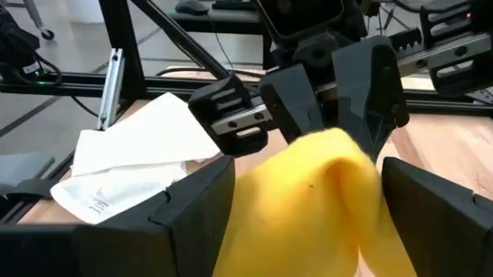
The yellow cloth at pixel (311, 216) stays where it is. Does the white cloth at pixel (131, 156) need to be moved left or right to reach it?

Right.

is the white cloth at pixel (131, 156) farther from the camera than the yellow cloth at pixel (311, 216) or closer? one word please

Farther.

